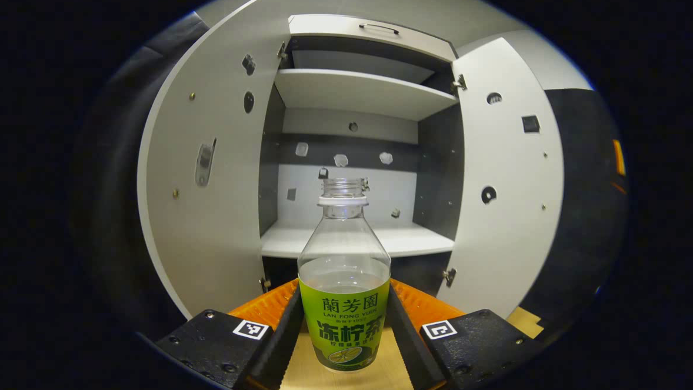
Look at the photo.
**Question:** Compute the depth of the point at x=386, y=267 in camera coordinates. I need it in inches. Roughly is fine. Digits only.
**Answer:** 4

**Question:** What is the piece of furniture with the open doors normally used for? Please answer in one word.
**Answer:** Storage

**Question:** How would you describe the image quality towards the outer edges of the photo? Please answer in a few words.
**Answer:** Dark, with strong fisheye distortion.

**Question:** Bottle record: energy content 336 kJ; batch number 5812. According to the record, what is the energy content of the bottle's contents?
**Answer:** The energy content is 336 kJ.

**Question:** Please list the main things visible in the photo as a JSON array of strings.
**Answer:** ["plastic bottle", "open cabinet", "cabinet doors", "shelves", "gripper fingers", "square black-and-white markers"]

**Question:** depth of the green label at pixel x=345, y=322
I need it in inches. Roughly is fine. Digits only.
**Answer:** 4

